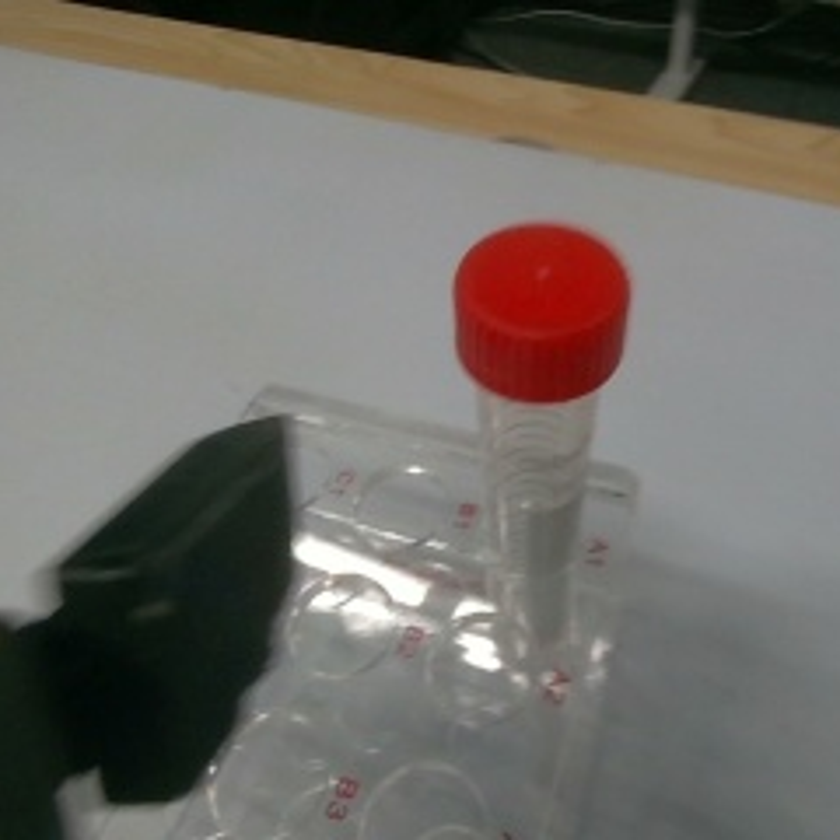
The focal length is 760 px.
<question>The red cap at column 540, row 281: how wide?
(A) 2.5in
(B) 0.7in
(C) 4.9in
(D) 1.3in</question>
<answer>(B)</answer>
